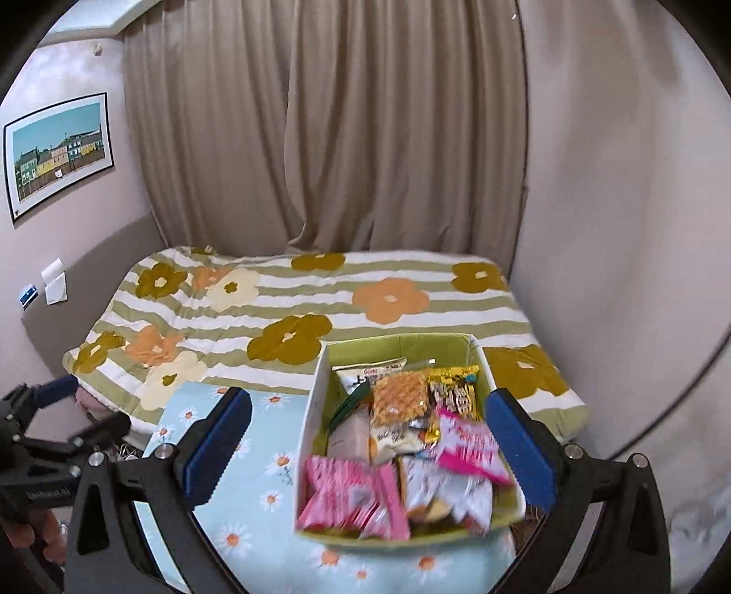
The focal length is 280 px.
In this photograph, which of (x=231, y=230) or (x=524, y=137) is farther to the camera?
(x=231, y=230)

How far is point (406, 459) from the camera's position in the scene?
12.30 inches

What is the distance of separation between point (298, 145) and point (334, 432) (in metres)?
1.30

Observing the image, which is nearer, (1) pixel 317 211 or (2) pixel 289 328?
(2) pixel 289 328

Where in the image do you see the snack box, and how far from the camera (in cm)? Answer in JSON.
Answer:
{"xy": [315, 411], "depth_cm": 38.6}

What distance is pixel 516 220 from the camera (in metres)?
1.35

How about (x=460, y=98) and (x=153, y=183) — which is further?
(x=153, y=183)

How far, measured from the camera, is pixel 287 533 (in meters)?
0.32

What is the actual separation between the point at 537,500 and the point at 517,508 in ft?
0.83

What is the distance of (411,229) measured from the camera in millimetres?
1519

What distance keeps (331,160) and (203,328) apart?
41.48 inches

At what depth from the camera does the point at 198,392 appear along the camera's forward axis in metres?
0.55

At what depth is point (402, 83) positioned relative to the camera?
41.09 inches

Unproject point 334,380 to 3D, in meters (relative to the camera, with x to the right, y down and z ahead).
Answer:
(-0.053, 0.127, 0.484)

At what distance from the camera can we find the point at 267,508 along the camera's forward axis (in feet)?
1.17

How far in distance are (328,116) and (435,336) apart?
4.109 ft

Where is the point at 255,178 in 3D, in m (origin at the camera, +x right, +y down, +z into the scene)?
(-0.624, -0.749, 1.380)

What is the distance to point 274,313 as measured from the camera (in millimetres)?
1108
